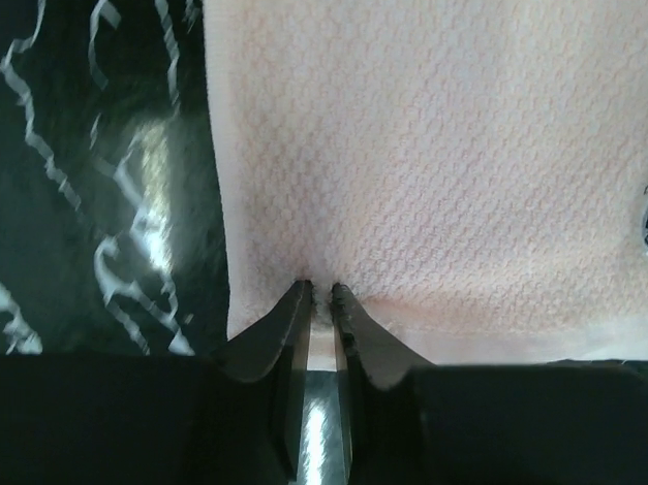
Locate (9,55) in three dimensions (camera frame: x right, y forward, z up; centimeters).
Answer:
(-9.1, 11.6, 5.4)

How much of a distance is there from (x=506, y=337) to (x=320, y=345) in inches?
3.02

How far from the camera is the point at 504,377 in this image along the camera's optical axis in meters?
0.034

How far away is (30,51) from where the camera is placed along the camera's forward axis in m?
0.117

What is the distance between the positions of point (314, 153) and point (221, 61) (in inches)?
1.58

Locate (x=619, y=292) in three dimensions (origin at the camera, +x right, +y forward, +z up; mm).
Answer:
(121, 162, -20)

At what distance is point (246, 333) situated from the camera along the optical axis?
94mm

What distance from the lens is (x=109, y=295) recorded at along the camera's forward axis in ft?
0.469

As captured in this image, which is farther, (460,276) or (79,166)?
(460,276)

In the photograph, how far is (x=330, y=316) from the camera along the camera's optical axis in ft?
0.499

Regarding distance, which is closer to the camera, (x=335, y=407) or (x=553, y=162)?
(x=553, y=162)

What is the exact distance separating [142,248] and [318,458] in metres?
0.121

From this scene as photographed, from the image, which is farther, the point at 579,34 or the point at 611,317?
the point at 611,317

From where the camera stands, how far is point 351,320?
0.104 metres

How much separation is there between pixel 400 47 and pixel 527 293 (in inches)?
4.08

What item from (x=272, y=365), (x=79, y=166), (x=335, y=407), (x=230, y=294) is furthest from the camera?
(x=335, y=407)

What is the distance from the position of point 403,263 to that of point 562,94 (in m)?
0.080

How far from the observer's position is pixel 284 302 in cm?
11.9

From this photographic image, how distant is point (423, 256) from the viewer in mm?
147

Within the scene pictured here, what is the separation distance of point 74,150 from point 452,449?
0.139 meters

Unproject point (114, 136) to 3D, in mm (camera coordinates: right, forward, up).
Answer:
(-67, 127, 34)

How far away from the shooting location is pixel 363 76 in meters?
0.128

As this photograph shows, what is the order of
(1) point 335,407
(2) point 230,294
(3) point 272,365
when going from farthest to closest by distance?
1. (1) point 335,407
2. (2) point 230,294
3. (3) point 272,365
